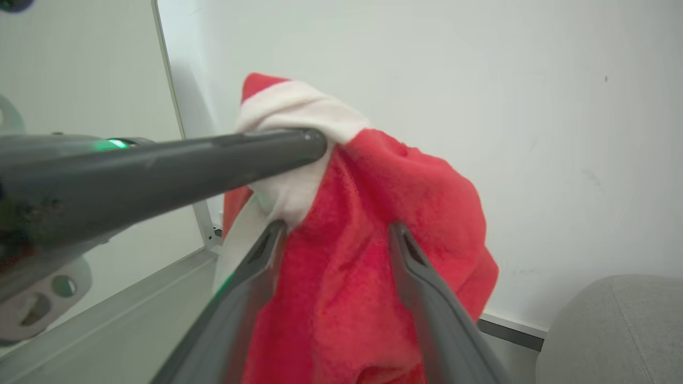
[request] Less than 130 cm between the lens and the point at (92, 324)?
[reply] yes
[request] Estimate the distance from the camera to the point at (436, 296).
[reply] 7.3 cm
[request] Estimate the camera's range to the point at (440, 304).
[reply] 7.1 cm
[request] closer to camera: the point at (423, 265) or the point at (182, 291)?
[reply] the point at (423, 265)
[request] Camera-to-point at (412, 95) range?
[reply] 55.2 cm
[request] From the camera, how far is the point at (379, 15)?
[reply] 52.4 cm
[request] what's the real distance the point at (92, 324) to the point at (412, 95)
[reply] 103.0 cm
